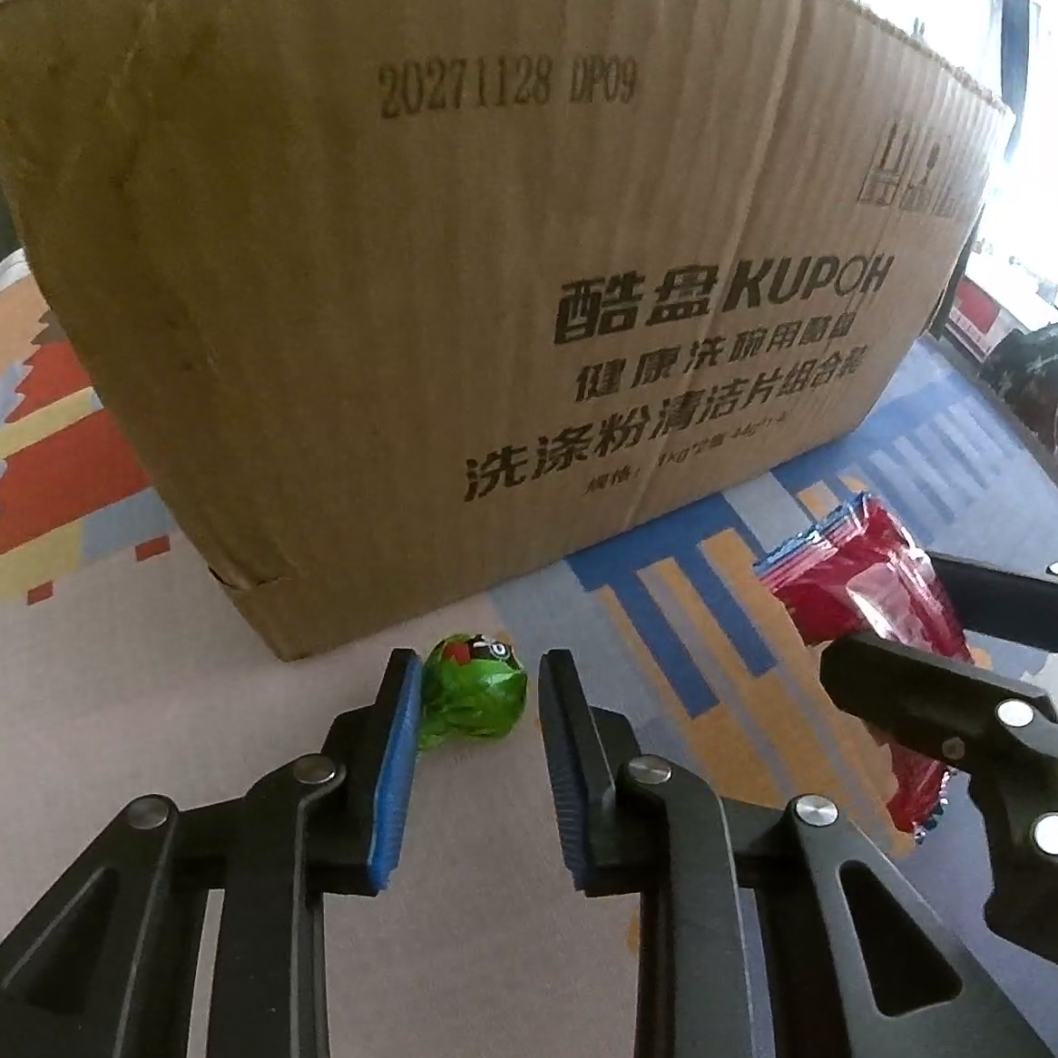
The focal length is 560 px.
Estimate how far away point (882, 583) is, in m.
0.101
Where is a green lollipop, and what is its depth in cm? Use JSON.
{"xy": [474, 683], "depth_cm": 11.5}
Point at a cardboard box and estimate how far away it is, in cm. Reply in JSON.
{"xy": [448, 245], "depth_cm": 6.4}
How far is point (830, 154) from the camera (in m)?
0.069
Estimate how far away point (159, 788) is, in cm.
11.9
